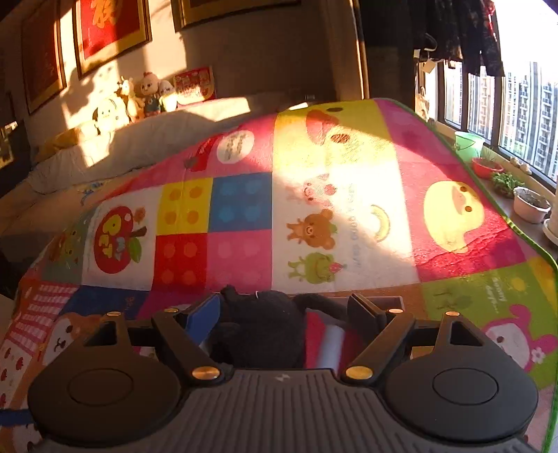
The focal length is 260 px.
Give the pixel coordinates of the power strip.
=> can't see any power strip
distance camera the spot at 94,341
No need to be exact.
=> approximately 6 centimetres
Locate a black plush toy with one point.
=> 265,327
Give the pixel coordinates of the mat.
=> 244,209
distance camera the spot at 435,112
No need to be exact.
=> approximately 294 centimetres
